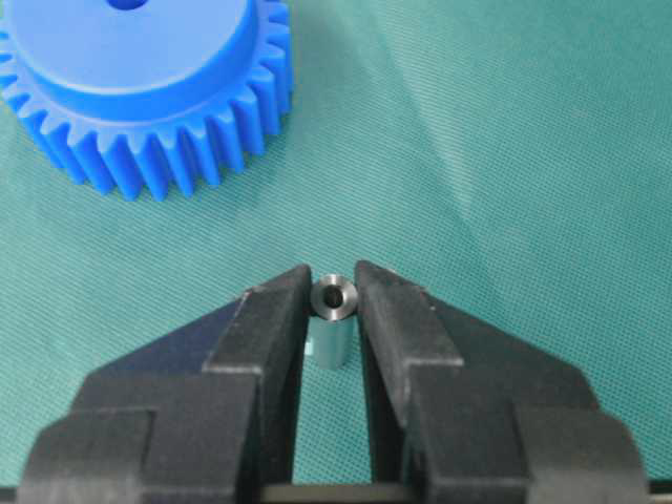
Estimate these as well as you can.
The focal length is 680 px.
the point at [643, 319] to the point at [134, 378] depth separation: 114 millimetres
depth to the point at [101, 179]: 200 millimetres
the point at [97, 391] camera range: 84 millimetres
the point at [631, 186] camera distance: 221 millimetres
